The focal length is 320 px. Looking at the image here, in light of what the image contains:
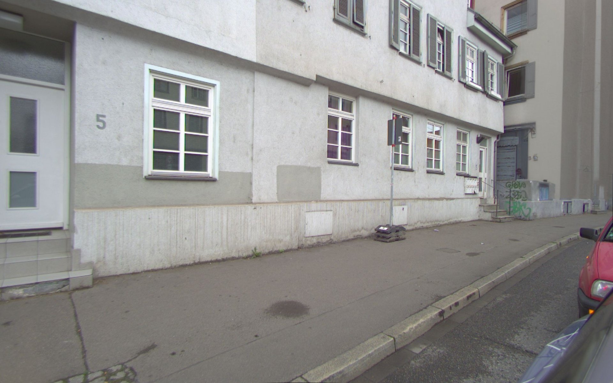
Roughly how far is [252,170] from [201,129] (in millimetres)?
1169

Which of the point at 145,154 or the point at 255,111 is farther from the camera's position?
the point at 255,111

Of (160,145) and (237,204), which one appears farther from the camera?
(237,204)

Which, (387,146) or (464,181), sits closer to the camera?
(387,146)

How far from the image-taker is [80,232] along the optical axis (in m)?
4.20

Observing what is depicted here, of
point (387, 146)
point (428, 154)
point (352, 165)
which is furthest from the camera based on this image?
point (428, 154)

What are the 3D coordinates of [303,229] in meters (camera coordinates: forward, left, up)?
(6.71, -0.02, -0.84)

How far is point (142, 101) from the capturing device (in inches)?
191

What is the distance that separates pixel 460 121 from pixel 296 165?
25.6ft

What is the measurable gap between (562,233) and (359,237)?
644cm

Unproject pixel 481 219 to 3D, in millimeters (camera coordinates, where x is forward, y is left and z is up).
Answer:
(12376, -6992, -1175)

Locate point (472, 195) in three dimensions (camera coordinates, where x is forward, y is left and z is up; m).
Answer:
(12.14, -6.51, -0.30)

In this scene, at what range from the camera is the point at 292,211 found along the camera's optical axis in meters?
6.45

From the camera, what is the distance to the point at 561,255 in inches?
277

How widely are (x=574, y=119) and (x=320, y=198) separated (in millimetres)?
15056

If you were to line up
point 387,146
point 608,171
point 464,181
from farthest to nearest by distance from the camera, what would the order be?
point 608,171
point 464,181
point 387,146

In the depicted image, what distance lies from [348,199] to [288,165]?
1.97 metres

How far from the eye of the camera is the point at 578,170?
15193mm

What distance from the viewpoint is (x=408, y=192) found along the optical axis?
31.0 ft

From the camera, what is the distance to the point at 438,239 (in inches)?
310

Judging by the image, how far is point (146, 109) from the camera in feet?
15.9

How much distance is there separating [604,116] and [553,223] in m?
9.42

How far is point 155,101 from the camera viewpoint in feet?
16.3
